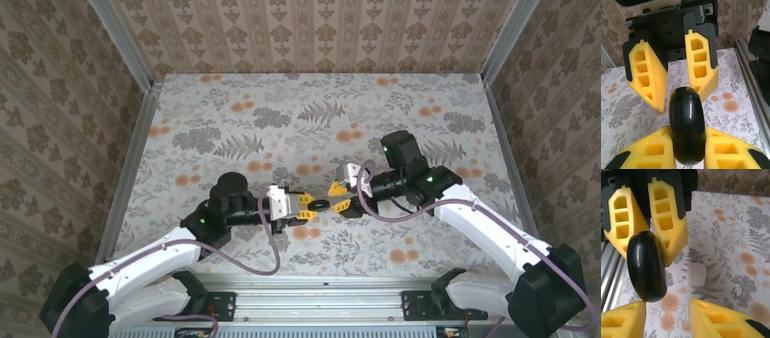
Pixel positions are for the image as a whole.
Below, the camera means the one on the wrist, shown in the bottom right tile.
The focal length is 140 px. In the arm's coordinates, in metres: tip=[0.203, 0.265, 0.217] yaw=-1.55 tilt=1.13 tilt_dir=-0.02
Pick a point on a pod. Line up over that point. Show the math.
Pod: pixel (647, 266)
Where the gripper would land: (667, 305)
Gap right in the picture ≈ -0.014 m
Gap up in the picture ≈ 0.013 m
Picture right, in the arm's axes = (cos(yaw), sin(yaw)) = (cos(-1.55), sin(-1.55)) = (0.021, -1.000)
Picture up, in the arm's axes = (-sin(yaw), cos(yaw)) = (1.000, 0.021)
Move = gap right × picture right + gap up × picture up = -0.014 × (0.021, -1.000) + 0.013 × (1.000, 0.021) = (0.013, 0.014) m
Target = tip + move = (0.203, 0.265) + (0.013, 0.014) = (0.216, 0.279) m
Distance to move = √(0.013² + 0.014²) = 0.019 m
Lined up already (within 0.02 m)? 0.019 < 0.02, so yes
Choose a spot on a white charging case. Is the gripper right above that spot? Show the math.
White charging case: pixel (696, 274)
Where the gripper would land: (667, 305)
Gap right in the picture ≈ 0.085 m
Gap up in the picture ≈ 0.134 m
Picture right, in the arm's axes = (cos(yaw), sin(yaw)) = (cos(-1.55), sin(-1.55)) = (0.021, -1.000)
Picture up, in the arm's axes = (-sin(yaw), cos(yaw)) = (1.000, 0.021)
Move = gap right × picture right + gap up × picture up = 0.085 × (0.021, -1.000) + 0.134 × (1.000, 0.021) = (0.136, -0.082) m
Target = tip + move = (0.203, 0.265) + (0.136, -0.082) = (0.339, 0.183) m
Distance to move = √(0.136² + (-0.082)²) = 0.159 m
Lined up (within 0.02 m)? 0.159 ≥ 0.02, so no
